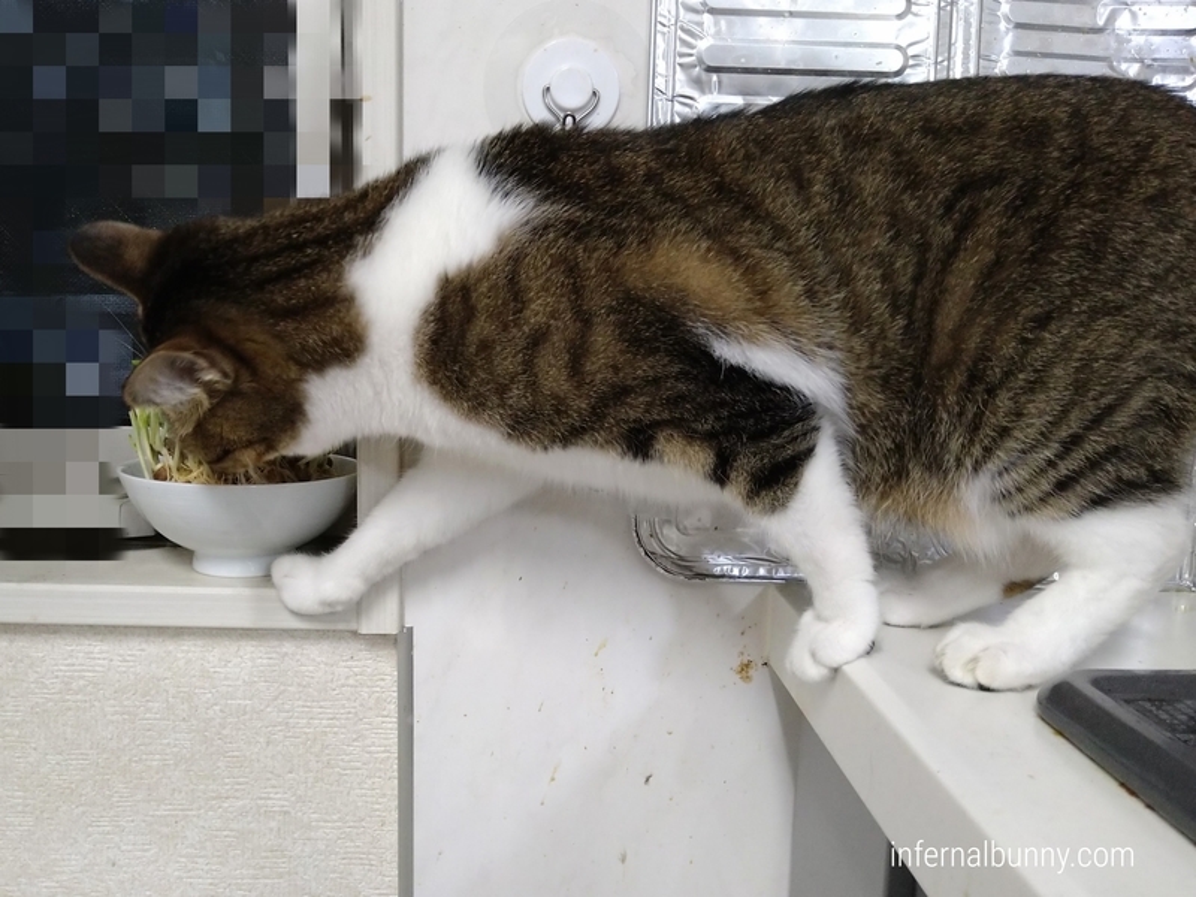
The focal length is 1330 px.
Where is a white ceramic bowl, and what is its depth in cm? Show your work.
Location: (239, 518)
Edges: (147, 518), (347, 506)
Size in pixels = √((347 - 147)² + (518 - 506)²) = 200 px
Actual size ≈ 9.8 cm
Depth = focal length · actual size / size in pixels = 1330 · 9.8 / 200 = 65.2 cm
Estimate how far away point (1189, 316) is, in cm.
56.0
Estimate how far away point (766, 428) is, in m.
0.567
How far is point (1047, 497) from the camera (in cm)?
58.2
